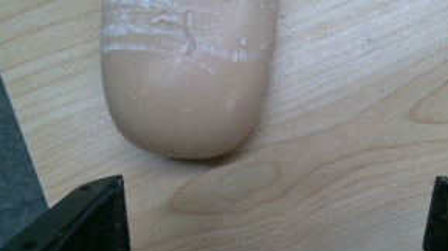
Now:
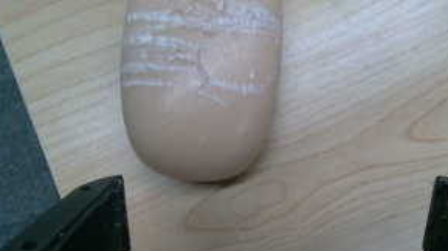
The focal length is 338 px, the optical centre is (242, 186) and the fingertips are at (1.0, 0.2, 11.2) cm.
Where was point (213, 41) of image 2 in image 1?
[202, 2]
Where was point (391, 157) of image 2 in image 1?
[393, 139]
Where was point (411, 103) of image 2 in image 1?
[416, 81]
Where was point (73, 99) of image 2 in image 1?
[51, 69]
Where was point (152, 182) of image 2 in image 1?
[136, 159]
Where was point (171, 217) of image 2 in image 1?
[155, 198]
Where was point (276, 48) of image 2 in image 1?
[271, 13]
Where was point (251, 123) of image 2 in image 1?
[242, 95]
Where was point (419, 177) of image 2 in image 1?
[422, 161]
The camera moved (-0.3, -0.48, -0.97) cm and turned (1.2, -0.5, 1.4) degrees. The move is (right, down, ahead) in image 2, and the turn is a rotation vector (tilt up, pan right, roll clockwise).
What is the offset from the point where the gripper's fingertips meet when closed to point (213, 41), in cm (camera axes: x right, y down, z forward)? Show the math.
Same point in image 1: (202, 2)
Lens distortion: small
Without the rotation = (202, 2) rotated by (-1.2, 0.5, -1.4) degrees = (201, 12)
Shift in y = 12 - 41 = -29 px
Pixels from centre = 12 - 186 = -174 px
Depth = (focal length · move down - pixels from centre · move ahead) / shift = (338 · (-0.48) - (-174) · (-0.97)) / (-29) = (-162.24 - 168.78) / (-29) = -331.02 / (-29) = 11.4 cm
Right of the camera = (x - centre x) · depth / focal length = (213 - 242) · 11.4 / 338 = -1.0 cm
Down from the camera = (y - centre y) · depth / focal length = (41 - 186) · 11.4 / 338 = -4.9 cm
From the fingertips = (right, down, depth) - fingertips = (-1.0, -4.9, 11.4) - (1.0, 0.2, 11.2) = (-2.0, -5.1, 0.2) cm
If I closed now, would that point be between the fingertips? no
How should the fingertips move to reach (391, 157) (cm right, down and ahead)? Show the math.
Same point in image 1: (393, 139)
Lens distortion: small
Without the rotation = (393, 139) rotated by (-1.2, 0.5, -1.4) degrees = (395, 142)
Shift in y = 142 - 157 = -15 px
Pixels from centre = 142 - 186 = -44 px
Depth = (focal length · move down - pixels from centre · move ahead) / shift = (338 · (-0.48) - (-44) · (-0.97)) / (-15) = (-162.24 - 42.68) / (-15) = -204.92 / (-15) = 13.7 cm
Right of the camera = (x - centre x) · depth / focal length = (391 - 242) · 13.7 / 338 = 6.0 cm
Down from the camera = (y - centre y) · depth / focal length = (157 - 186) · 13.7 / 338 = -1.2 cm
From the fingertips = (right, down, depth) - fingertips = (6.0, -1.2, 13.7) - (1.0, 0.2, 11.2) = (5.0, -1.4, 2.5) cm
If I closed now, would that point be between the fingertips? no
